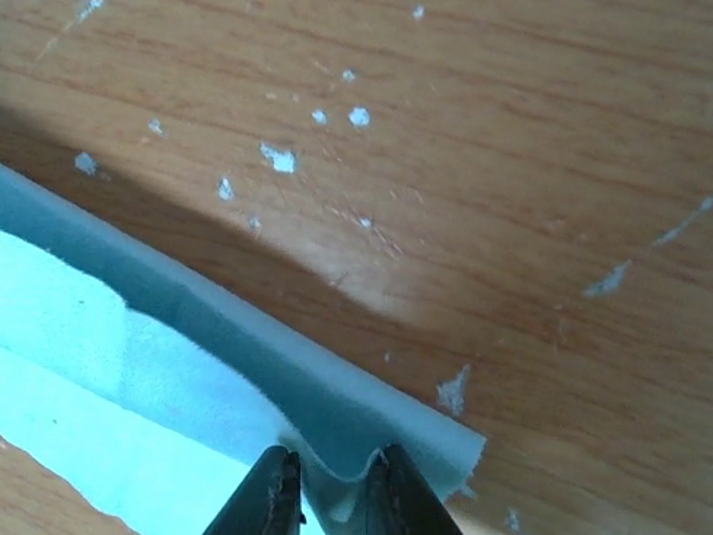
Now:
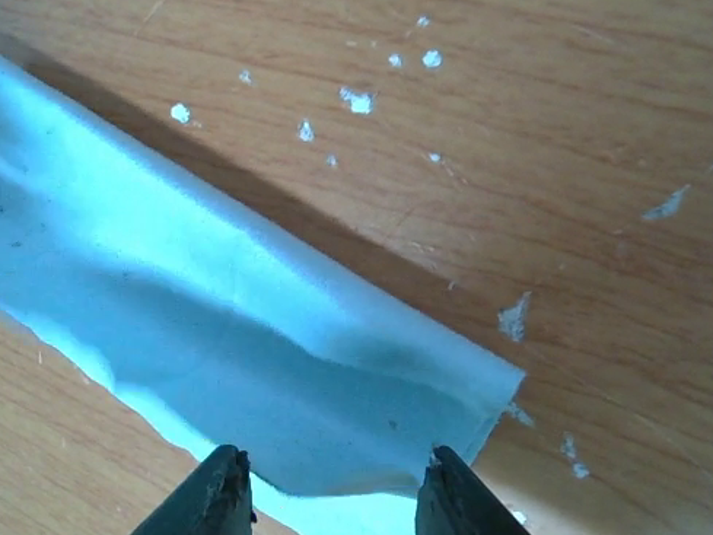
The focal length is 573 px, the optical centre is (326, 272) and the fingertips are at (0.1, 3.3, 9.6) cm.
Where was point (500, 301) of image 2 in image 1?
[439, 373]
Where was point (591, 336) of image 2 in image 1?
[533, 411]
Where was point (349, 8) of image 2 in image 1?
[267, 56]
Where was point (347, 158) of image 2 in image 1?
[272, 220]
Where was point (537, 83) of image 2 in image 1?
[473, 149]
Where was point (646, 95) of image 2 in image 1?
[587, 167]
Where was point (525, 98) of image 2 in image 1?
[461, 164]
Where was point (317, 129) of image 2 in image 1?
[237, 187]
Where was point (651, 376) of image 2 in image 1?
[593, 453]
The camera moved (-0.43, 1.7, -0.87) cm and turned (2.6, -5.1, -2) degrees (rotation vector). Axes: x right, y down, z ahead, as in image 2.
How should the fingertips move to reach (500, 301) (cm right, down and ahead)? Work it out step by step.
Match in image 1: (439, 373)
Lens distortion: small
With the camera's turn undone = (439, 373) rotated by (-2.6, 5.1, 2) degrees = (490, 408)
Shift in y = 408 − 301 = 107 px
Pixels from centre = 408 − 272 = 136 px
Depth = (focal length × move down − pixels from centre × move ahead) ÷ shift = (573 × 1.7 − 136 × (-0.87)) ÷ 107 = (974.1 − (-118.32)) ÷ 107 = 1092.42 ÷ 107 = 10.2 cm
Right of the camera = (x − centre x) × depth ÷ focal length = (500 − 326) × 10.2 ÷ 573 = 3.1 cm
Down from the camera = (y − centre y) × depth ÷ focal length = (301 − 272) × 10.2 ÷ 573 = 0.5 cm
From the fingertips = (right, down, depth) − fingertips = (3.1, 0.5, 10.2) − (0.1, 3.3, 9.6) = (3.0, -2.8, 0.6) cm
Between the fingers? no
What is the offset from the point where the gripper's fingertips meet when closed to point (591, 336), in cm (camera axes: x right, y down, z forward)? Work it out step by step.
Match in image 1: (533, 411)
Lens distortion: small
With the camera's turn undone = (533, 411) rotated by (-2.6, 5.1, 2) degrees = (590, 453)
Shift in y = 453 − 336 = 117 px
Pixels from centre = 453 − 272 = 181 px
Depth = (focal length × move down − pixels from centre × move ahead) ÷ shift = (573 × 1.7 − 181 × (-0.87)) ÷ 117 = (974.1 − (-157.47)) ÷ 117 = 1131.57 ÷ 117 = 9.7 cm
Right of the camera = (x − centre x) × depth ÷ focal length = (591 − 326) × 9.7 ÷ 573 = 4.5 cm
Down from the camera = (y − centre y) × depth ÷ focal length = (336 − 272) × 9.7 ÷ 573 = 1.1 cm
From the fingertips = (right, down, depth) − fingertips = (4.5, 1.1, 9.7) − (0.1, 3.3, 9.6) = (4.4, -2.2, 0.1) cm
Between the fingers? no
